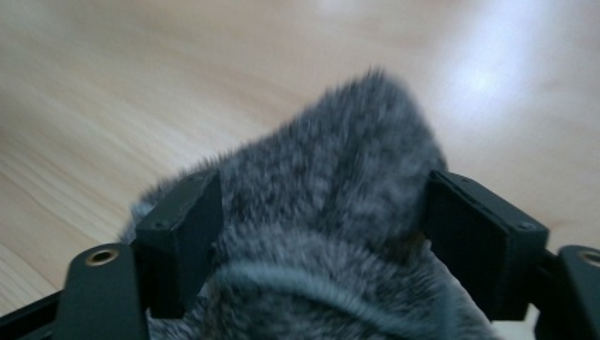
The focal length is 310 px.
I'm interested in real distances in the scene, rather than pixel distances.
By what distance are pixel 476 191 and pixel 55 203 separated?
175 millimetres

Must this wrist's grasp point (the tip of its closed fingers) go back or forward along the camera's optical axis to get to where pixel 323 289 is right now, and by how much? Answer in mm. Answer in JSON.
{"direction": "back", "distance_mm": 21}

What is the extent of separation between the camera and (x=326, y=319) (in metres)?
0.09

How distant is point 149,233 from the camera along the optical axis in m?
0.07

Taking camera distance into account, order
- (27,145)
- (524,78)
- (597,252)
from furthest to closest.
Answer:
(524,78)
(27,145)
(597,252)

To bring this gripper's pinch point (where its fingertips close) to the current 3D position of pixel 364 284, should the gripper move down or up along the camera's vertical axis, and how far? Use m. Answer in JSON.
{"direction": "down", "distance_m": 0.028}

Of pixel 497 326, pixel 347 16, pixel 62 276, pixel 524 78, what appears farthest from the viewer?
pixel 347 16

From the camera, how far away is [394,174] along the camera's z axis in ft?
0.38

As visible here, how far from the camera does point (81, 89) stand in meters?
0.18

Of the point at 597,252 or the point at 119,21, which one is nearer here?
the point at 597,252

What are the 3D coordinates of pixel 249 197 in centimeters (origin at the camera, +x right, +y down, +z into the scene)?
(-2.0, 1.1, 12.4)

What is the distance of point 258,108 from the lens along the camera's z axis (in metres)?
0.18

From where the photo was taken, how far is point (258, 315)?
0.09m

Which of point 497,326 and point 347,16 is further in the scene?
point 347,16

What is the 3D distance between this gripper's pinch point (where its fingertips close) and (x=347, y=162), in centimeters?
2.2

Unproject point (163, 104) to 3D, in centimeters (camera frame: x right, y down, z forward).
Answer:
(-8.0, -3.9, 18.1)

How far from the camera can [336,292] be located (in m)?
0.09

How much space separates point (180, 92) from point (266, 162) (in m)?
0.09

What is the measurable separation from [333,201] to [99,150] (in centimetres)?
12.8

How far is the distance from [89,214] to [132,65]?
0.10 metres

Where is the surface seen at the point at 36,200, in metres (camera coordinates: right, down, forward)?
(-0.125, 0.015, 0.145)

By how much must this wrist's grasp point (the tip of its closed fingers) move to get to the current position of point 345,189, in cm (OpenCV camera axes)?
(0.9, 0.1, 0.7)

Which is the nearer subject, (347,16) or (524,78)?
(524,78)

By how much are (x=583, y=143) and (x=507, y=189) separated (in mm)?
65

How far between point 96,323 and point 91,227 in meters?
0.11

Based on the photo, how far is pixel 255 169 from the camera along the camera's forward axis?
0.14 metres

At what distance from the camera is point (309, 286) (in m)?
0.09
